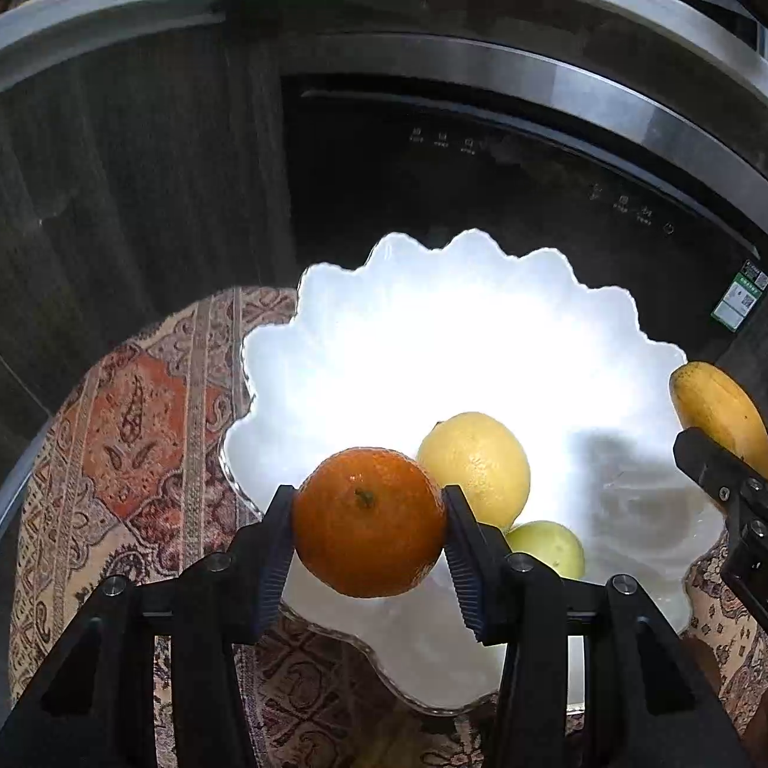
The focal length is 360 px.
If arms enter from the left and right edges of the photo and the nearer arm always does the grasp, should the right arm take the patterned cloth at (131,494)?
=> No
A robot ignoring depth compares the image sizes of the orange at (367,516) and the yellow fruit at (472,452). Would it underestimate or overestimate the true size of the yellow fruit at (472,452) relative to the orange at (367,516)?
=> Underestimate
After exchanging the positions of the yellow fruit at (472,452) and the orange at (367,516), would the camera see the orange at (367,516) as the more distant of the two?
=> Yes
